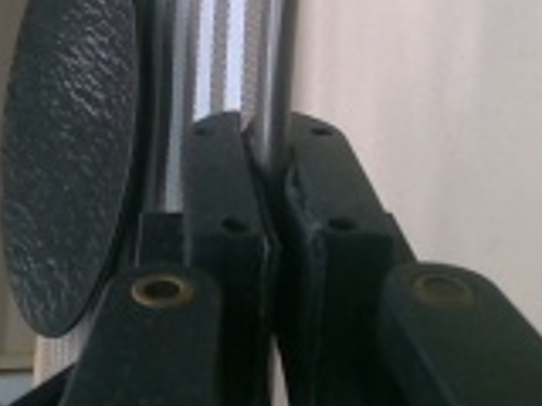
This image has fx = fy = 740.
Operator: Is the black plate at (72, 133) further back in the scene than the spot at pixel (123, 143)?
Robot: Yes
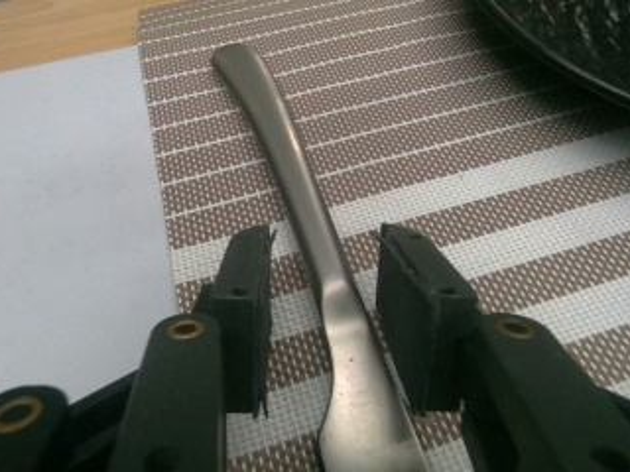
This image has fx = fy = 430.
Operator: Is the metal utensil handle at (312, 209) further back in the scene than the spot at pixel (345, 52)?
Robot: No
